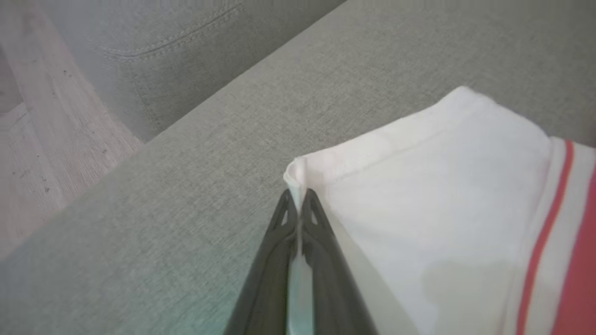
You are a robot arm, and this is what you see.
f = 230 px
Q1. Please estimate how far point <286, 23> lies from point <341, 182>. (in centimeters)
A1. 24.8 centimeters

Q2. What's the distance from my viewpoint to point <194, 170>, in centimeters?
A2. 13.1 centimeters

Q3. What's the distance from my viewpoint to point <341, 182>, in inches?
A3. 4.4 inches

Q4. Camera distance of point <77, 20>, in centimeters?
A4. 23.1 centimeters

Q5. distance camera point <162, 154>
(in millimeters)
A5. 141 millimeters

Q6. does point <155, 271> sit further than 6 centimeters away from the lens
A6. Yes

